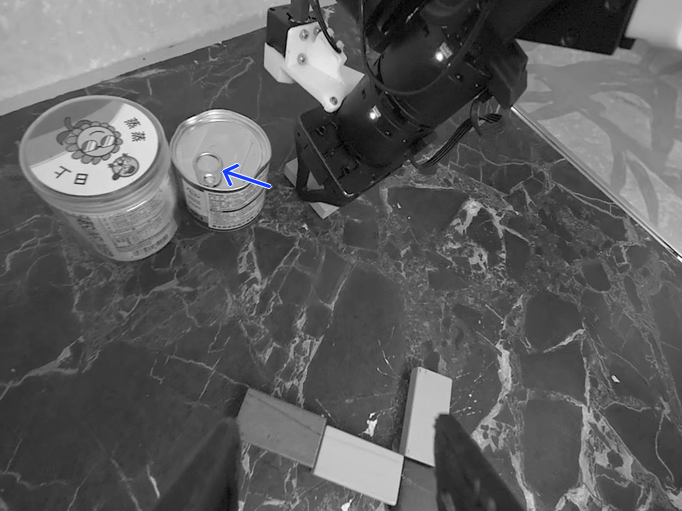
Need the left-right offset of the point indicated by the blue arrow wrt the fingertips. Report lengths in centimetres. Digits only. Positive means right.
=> -8.6
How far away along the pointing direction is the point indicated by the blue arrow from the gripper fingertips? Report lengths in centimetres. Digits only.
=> 20.9
